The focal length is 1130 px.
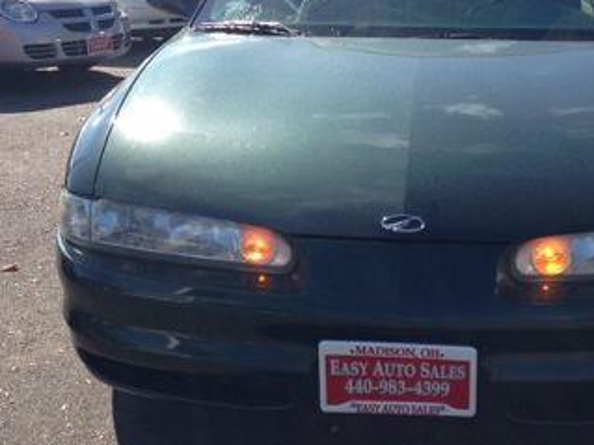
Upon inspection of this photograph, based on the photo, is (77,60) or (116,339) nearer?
(116,339)

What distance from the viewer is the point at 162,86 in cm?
352

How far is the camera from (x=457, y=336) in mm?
2662

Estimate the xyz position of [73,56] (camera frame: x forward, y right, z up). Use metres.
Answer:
(9.58, -1.87, 1.40)

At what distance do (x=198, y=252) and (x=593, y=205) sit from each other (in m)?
1.00

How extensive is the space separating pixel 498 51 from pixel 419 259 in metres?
1.26

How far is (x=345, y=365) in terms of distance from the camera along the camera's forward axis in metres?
2.74

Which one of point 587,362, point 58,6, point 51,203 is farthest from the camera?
point 58,6

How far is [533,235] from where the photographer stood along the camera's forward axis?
2717 mm

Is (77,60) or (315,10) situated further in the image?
(77,60)

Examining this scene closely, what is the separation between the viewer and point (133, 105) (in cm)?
339

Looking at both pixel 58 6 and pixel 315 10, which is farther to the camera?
pixel 58 6

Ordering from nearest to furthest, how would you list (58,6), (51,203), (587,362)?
1. (587,362)
2. (51,203)
3. (58,6)

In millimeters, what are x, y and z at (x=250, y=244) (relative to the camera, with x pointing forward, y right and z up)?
(2831, -115, -55)

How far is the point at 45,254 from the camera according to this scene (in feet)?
17.1

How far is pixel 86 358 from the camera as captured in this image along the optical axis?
308 cm

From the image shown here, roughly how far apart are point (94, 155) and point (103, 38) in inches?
272

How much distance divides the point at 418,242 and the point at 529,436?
38.8 inches

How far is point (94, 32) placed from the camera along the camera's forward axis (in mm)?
9750

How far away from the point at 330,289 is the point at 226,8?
1.83m

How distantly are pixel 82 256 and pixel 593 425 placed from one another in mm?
1385

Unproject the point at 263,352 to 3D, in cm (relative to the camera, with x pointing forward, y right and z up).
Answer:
(280, -8, -32)

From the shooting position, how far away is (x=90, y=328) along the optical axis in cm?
301
